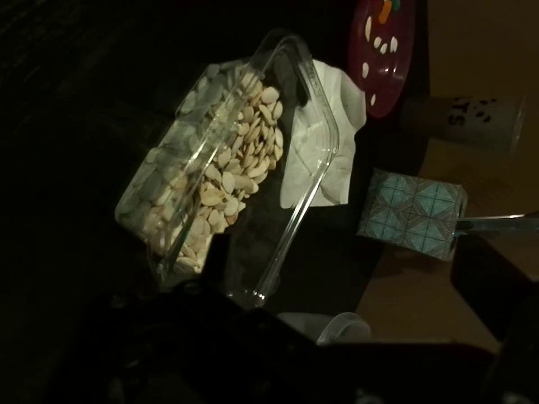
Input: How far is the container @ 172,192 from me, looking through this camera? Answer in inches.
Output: around 10 in
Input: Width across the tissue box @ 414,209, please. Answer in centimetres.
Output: around 13 cm
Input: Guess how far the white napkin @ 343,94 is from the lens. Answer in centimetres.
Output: around 47 cm
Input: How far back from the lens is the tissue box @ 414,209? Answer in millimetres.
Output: around 589 mm
